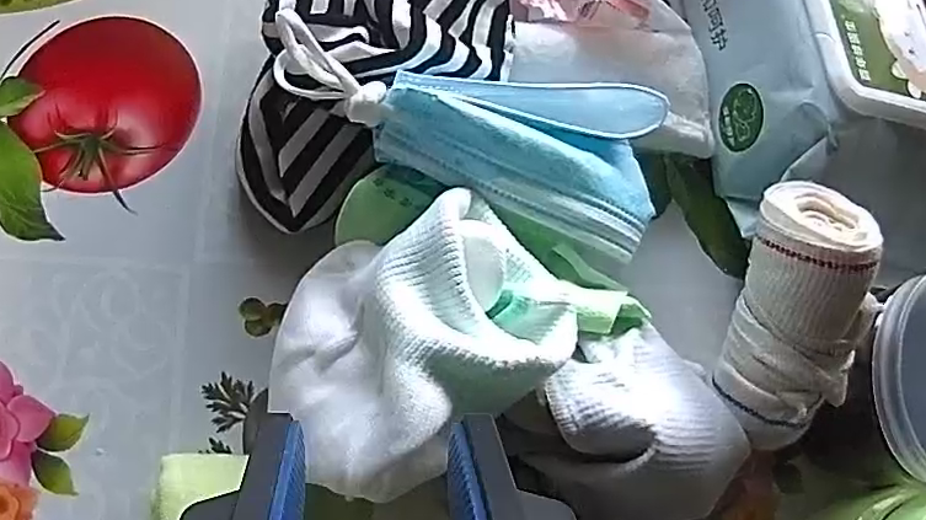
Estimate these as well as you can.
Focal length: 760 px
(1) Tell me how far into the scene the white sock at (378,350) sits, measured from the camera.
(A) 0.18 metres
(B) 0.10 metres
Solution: (A) 0.18 metres
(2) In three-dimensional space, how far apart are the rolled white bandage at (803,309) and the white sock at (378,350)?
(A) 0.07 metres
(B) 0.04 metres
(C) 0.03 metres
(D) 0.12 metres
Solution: (D) 0.12 metres
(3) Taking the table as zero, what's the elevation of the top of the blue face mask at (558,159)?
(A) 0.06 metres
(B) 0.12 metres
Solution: (A) 0.06 metres
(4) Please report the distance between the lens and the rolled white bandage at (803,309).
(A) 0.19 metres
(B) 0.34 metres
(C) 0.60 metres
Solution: (A) 0.19 metres
